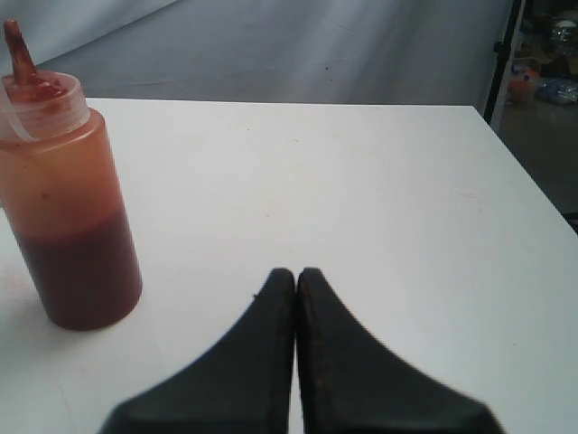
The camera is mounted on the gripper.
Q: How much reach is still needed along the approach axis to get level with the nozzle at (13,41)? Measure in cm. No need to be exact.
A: Roughly 16 centimetres
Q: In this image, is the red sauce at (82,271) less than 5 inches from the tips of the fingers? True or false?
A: False
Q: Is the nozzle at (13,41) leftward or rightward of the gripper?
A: Left
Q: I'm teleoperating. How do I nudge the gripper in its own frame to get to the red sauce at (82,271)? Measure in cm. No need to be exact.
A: Left by 14 centimetres, down by 8 centimetres, forward by 17 centimetres
